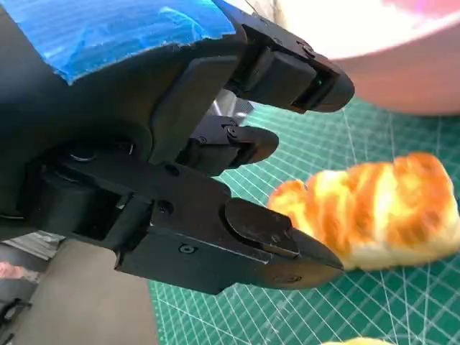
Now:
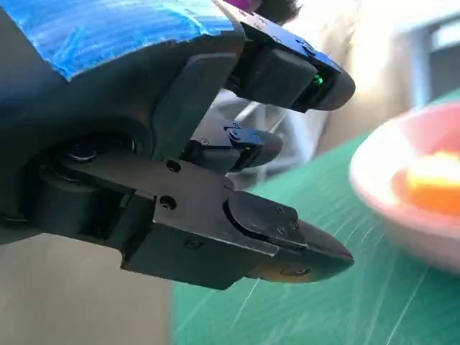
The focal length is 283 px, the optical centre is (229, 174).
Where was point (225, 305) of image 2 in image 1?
[211, 312]
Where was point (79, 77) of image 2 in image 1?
on the gripper
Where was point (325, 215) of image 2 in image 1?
[294, 152]
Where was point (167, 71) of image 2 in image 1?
on the gripper
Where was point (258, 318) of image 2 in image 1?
[254, 309]
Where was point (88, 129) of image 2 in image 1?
on the gripper
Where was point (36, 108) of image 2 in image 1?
on the gripper
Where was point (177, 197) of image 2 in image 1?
on the gripper
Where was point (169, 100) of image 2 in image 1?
on the gripper
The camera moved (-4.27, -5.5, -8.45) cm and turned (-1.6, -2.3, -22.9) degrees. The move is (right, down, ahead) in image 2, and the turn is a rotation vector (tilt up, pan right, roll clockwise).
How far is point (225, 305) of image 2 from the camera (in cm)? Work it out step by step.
Match in image 1: (211, 312)
Lens distortion: small
Without the rotation = (211, 312) rotated by (1.6, 2.3, 22.9) degrees = (172, 287)
Disparity in x = 172 - 225 = -53 px
Pixels from centre = 172 - 229 = -57 px
Depth = (focal length · move right - pixels from centre · move ahead) / disparity = (283 · (-4.27) - (-57) · (-8.45)) / (-53) = (-1208.41 - 481.65) / (-53) = -1690.06 / (-53) = 31.9 cm
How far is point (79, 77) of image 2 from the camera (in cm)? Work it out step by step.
Match in image 1: it moves with the camera, so can't triangulate
Estimated depth ≈ 5.1 cm
